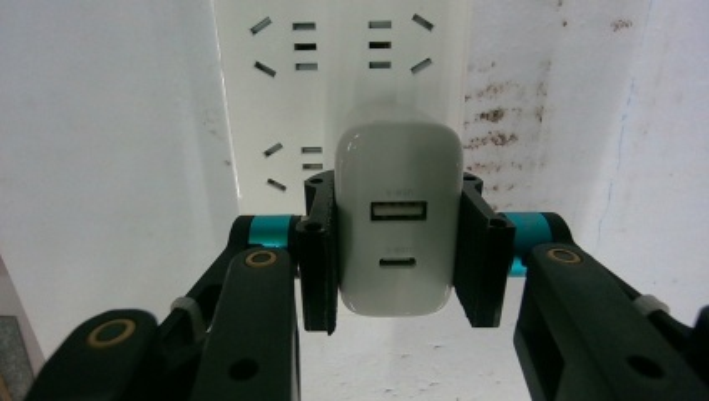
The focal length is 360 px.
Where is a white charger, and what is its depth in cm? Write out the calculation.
Position in the image: (400, 154)
Endpoints: (338, 211), (457, 211)
Apparent size = 457 - 338 = 119 px
Real size ≈ 3.0 cm
Distance from the camera = focal length * real size / apparent size = 360 * 3.0 / 119 = 9.1 cm
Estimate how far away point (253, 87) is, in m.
0.127
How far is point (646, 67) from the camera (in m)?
0.154
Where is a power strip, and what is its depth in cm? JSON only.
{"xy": [323, 57], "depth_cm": 12.4}
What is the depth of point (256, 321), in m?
0.057
